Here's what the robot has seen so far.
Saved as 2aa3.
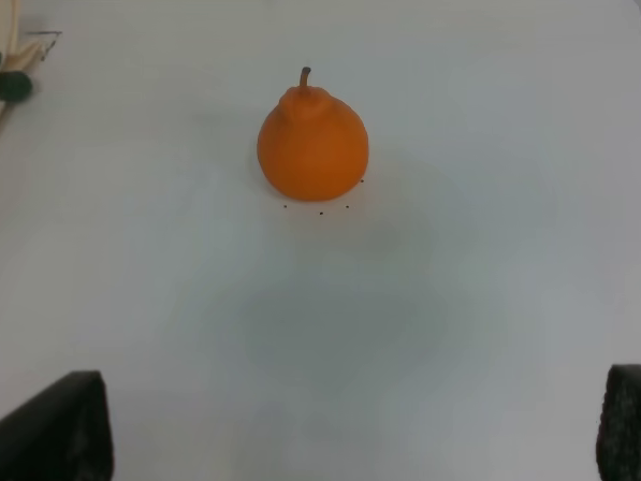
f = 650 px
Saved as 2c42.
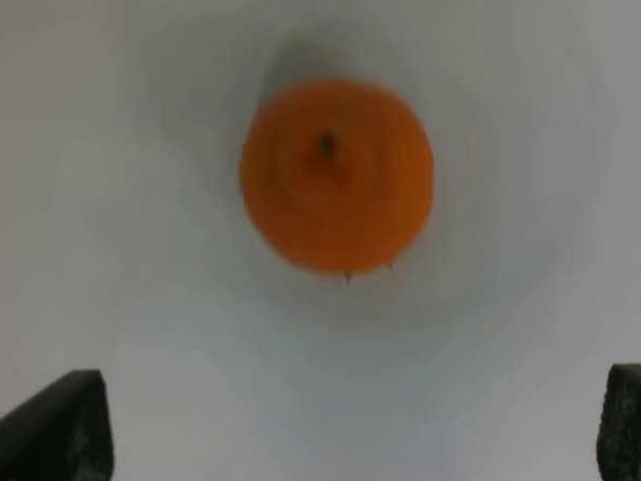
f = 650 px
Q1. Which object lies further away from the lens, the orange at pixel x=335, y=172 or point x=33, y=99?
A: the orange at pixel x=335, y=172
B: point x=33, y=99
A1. B: point x=33, y=99

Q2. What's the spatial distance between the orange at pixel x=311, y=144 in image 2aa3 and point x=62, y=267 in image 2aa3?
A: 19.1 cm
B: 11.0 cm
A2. A: 19.1 cm

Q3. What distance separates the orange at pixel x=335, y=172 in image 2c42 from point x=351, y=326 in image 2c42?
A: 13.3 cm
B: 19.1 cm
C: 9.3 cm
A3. C: 9.3 cm

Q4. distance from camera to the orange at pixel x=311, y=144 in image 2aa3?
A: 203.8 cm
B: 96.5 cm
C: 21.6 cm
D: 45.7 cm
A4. D: 45.7 cm

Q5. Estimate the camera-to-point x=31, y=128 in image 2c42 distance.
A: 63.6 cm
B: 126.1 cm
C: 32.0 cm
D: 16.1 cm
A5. C: 32.0 cm

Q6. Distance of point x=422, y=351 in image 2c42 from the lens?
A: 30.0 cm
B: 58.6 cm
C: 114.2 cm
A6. A: 30.0 cm

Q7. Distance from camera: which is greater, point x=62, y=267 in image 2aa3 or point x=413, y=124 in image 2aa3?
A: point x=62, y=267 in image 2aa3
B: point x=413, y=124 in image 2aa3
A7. B: point x=413, y=124 in image 2aa3

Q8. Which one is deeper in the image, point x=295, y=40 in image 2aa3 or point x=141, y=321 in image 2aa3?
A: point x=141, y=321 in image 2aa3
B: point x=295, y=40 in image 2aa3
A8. B: point x=295, y=40 in image 2aa3

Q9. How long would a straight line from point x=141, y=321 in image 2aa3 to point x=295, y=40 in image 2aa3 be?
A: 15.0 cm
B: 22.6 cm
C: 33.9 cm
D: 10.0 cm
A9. C: 33.9 cm

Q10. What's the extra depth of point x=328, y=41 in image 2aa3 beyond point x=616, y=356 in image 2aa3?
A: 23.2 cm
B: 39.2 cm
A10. A: 23.2 cm

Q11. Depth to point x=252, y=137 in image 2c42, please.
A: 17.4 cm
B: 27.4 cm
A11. B: 27.4 cm

